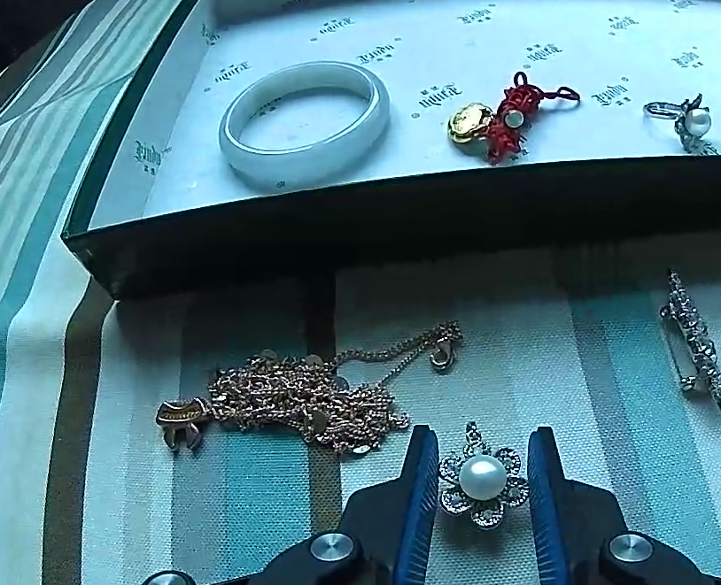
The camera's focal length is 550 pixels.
1. Which sits in front relative to the camera, the point at (600, 478) or the point at (325, 348)? Format: JSON
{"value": "point at (600, 478)"}
2. For the point at (243, 115) and the point at (465, 409), how much farther from the camera is the first? Use m. Format: JSON
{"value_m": 0.082}
3. How far away from the viewer does the point at (360, 460) sit? Use m. Format: JSON
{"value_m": 0.135}
4. The point at (469, 136) and the point at (511, 309): which of them is farther from the lens? Format: JSON
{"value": "point at (469, 136)"}
5. What's the as-the-crow-flies distance from the point at (360, 460) to the green tray located at (484, 234)? Use m. Format: JSON
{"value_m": 0.074}
6. how far away is the point at (600, 478) from the point at (325, 348)
Use m. Format: JSON
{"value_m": 0.083}
7. what depth is the green tray located at (484, 234) at
Use m. Format: JSON
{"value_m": 0.157}
